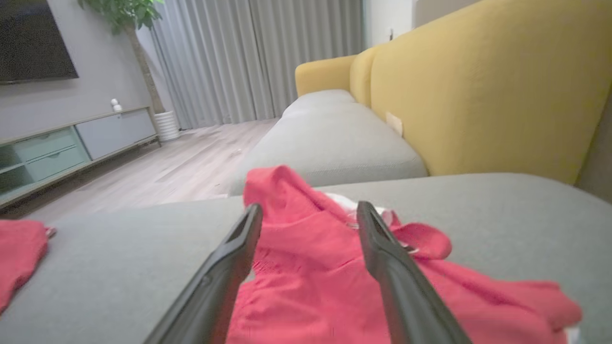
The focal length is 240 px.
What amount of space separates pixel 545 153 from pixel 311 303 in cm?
61.5

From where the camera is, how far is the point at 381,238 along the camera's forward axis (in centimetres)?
8.6

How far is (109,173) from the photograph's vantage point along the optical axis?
7.080ft

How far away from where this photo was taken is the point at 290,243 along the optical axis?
21.1 centimetres

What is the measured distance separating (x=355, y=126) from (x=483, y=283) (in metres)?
0.782

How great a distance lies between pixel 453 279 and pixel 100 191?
7.468 feet

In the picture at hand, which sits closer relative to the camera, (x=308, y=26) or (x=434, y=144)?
(x=434, y=144)

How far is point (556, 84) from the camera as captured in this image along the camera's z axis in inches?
16.69

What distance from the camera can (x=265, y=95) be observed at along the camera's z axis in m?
3.595

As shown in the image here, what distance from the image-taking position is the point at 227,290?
0.073 meters

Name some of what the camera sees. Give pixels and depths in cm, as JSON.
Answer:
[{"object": "white ribbed pot", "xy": [167, 126], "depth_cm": 309.4}, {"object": "grey wall", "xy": [58, 105], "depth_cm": 205.1}]

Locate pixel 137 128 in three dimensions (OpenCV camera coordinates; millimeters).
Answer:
(-1837, -680, 2529)

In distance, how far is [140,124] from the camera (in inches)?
100.73

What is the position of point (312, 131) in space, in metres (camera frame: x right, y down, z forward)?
(0.024, -0.218, 0.865)

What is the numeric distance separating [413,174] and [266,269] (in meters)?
0.513

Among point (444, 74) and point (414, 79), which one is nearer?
point (444, 74)

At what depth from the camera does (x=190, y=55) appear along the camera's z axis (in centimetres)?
340.1
